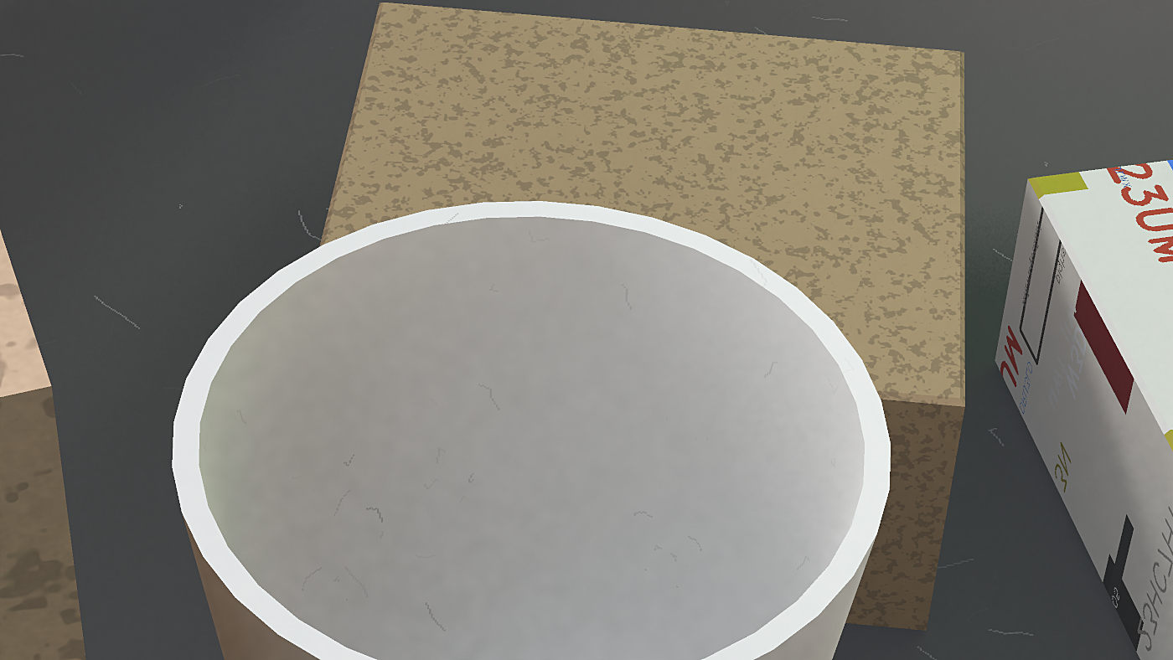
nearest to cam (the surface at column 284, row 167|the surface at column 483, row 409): the surface at column 483, row 409
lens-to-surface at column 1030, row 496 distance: 46 centimeters
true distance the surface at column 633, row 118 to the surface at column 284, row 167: 9 centimeters
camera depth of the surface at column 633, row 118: 45 centimeters
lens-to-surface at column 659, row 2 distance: 55 centimeters
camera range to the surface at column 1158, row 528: 42 centimeters
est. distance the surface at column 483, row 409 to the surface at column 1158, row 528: 11 centimeters
